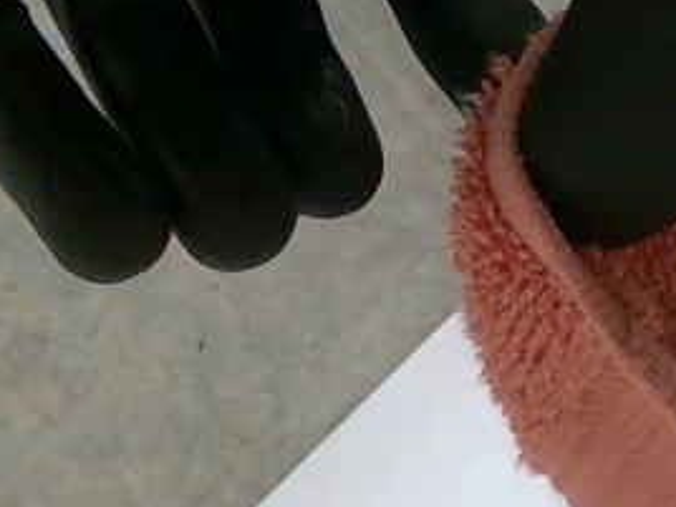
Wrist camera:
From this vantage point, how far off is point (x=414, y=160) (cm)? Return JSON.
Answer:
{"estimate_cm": 66.6}
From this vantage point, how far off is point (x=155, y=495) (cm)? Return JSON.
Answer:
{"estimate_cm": 61.3}
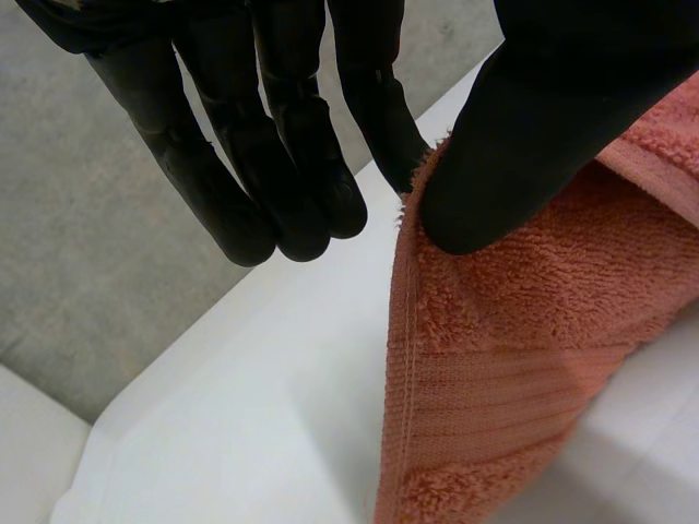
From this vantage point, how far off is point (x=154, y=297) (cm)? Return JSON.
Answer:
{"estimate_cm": 58.8}
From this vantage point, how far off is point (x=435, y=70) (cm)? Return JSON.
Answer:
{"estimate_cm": 68.6}
